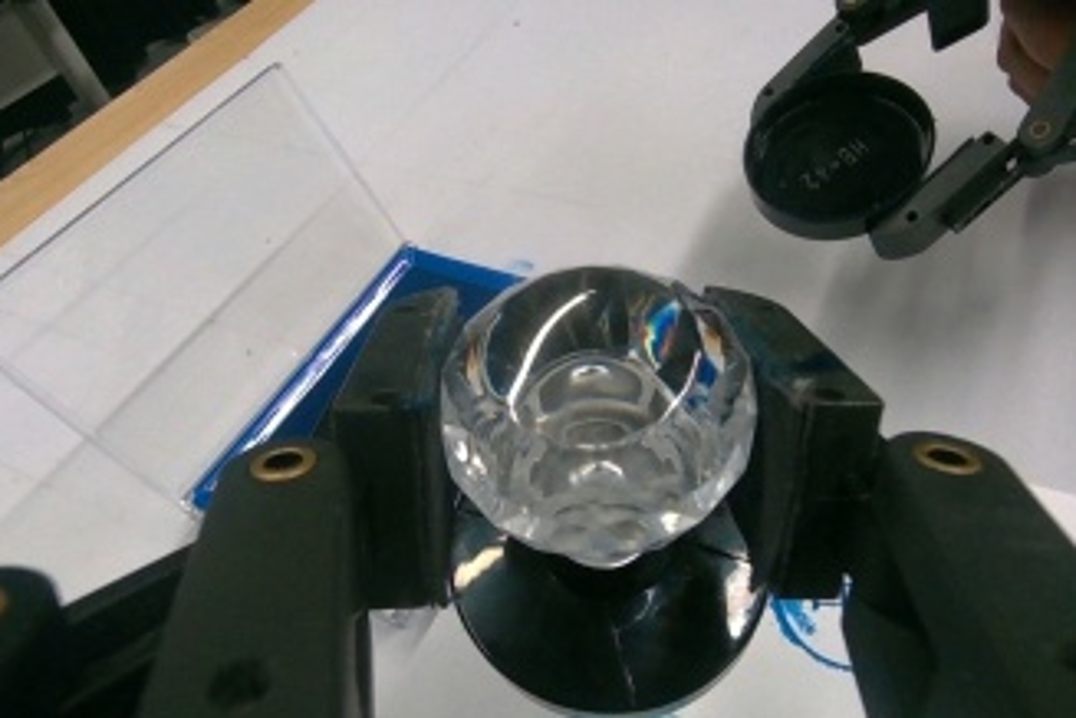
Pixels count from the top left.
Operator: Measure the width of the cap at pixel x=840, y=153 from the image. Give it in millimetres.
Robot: 56 millimetres
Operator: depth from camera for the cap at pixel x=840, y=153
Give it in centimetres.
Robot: 21.4 centimetres
